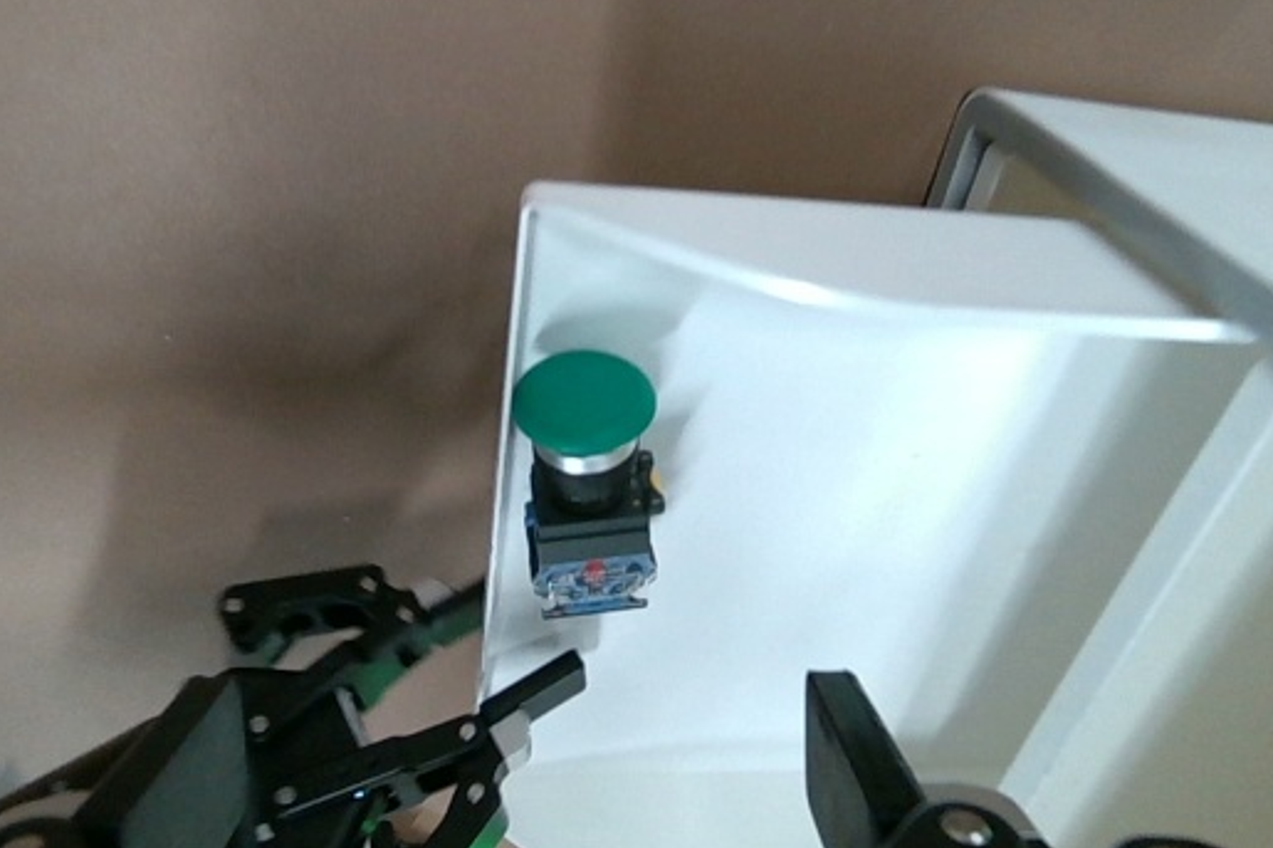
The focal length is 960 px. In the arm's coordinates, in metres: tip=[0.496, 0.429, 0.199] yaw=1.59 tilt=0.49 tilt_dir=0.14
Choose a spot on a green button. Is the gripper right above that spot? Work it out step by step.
Green button: at (584, 401)
Going straight down, the gripper lands at: (513, 322)
Error right in the picture ≈ 0.018 m
Error up in the picture ≈ -0.014 m
Picture right, in the arm's axes = (cos(yaw), sin(yaw)) = (cos(1.59), sin(1.59)) = (-0.019, 1.000)
Picture up, in the arm's axes = (-sin(yaw), cos(yaw)) = (-1.000, -0.019)
Move = error right · picture right + error up · picture up = 0.018 · (-0.019, 1.000) + (-0.014) · (-1.000, -0.019) = (0.014, 0.018) m
Target = tip + move = (0.496, 0.429) + (0.014, 0.018) = (0.510, 0.447) m
Length of the move = √(0.014² + 0.018²) = 0.023 m
Lined up (within 0.02 m)? 0.023 ≥ 0.02, so no
